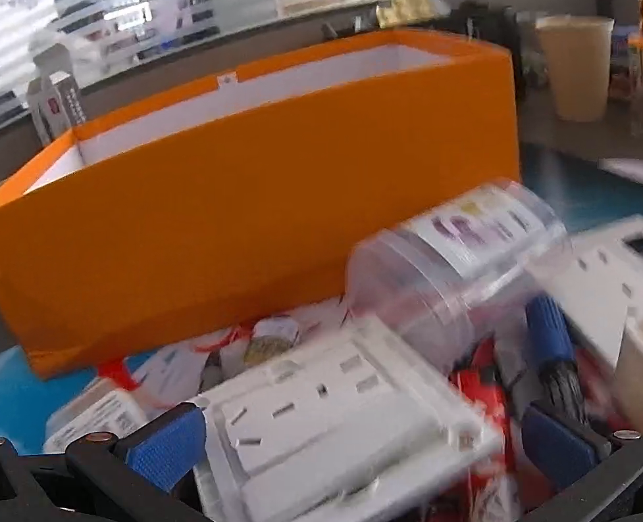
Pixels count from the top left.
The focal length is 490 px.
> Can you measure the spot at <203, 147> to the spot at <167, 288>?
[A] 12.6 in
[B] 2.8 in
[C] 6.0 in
B
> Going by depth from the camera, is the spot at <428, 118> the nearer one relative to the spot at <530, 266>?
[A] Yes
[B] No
B
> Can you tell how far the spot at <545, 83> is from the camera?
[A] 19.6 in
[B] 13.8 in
A
